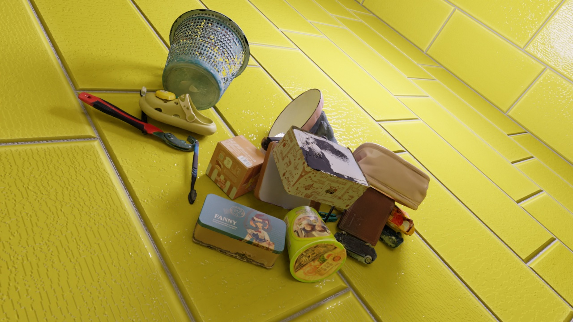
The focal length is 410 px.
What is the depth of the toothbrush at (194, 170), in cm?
88.4
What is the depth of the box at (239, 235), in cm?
78.0
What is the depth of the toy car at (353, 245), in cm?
90.4
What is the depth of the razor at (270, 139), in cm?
94.6
